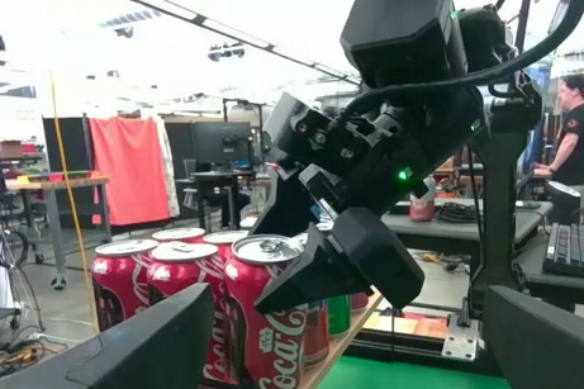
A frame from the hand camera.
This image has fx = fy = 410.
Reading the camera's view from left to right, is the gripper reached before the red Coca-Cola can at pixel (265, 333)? No
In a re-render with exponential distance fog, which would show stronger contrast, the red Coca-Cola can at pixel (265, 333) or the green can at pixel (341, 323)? The red Coca-Cola can
